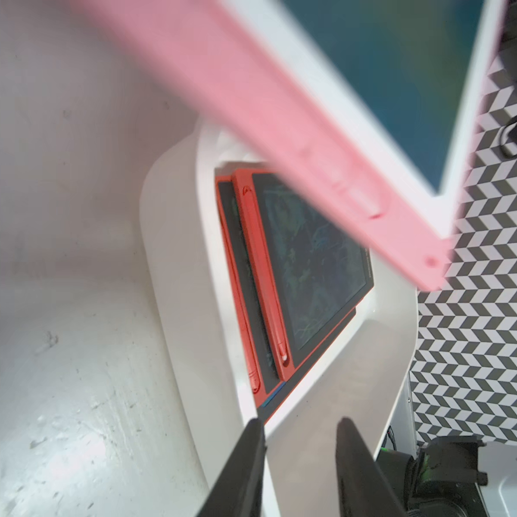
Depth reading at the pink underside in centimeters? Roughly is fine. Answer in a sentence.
From the look of it, the pink underside is 5 centimeters from the camera.

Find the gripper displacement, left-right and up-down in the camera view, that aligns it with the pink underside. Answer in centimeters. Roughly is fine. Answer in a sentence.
To face the pink underside head-on, the hand should translate 1 centimeter left and 9 centimeters up.

